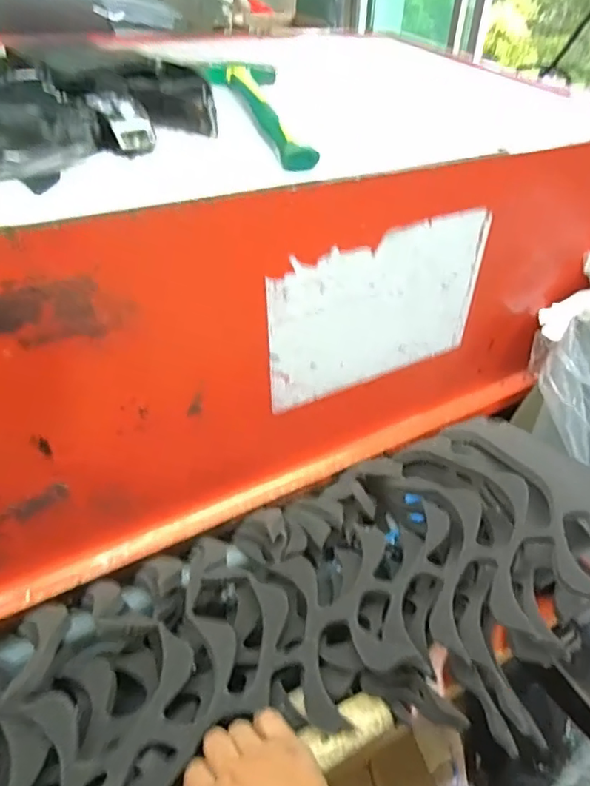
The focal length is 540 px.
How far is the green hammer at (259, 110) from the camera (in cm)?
52.0
